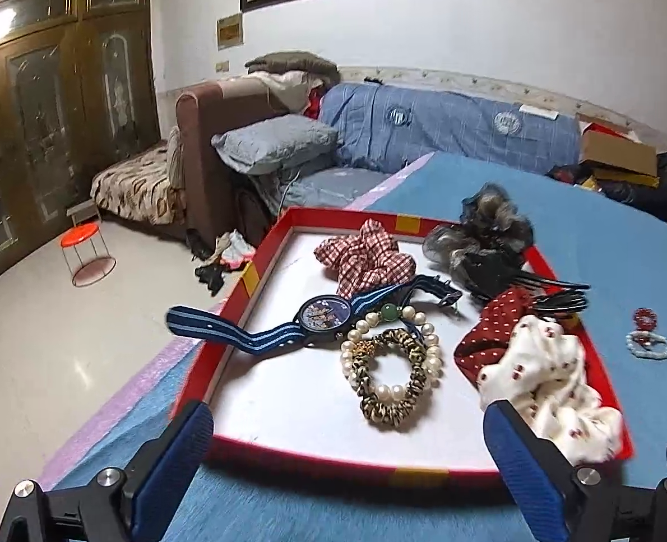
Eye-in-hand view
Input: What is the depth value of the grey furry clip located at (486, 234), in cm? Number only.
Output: 29.0
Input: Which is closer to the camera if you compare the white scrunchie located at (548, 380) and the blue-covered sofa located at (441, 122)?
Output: white scrunchie
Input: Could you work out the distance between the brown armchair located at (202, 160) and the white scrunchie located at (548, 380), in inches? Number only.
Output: 67.0
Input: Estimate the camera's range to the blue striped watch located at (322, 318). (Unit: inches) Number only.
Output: 9.2
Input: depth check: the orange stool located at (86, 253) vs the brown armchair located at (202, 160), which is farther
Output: orange stool
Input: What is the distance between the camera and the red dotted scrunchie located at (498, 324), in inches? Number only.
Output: 8.0
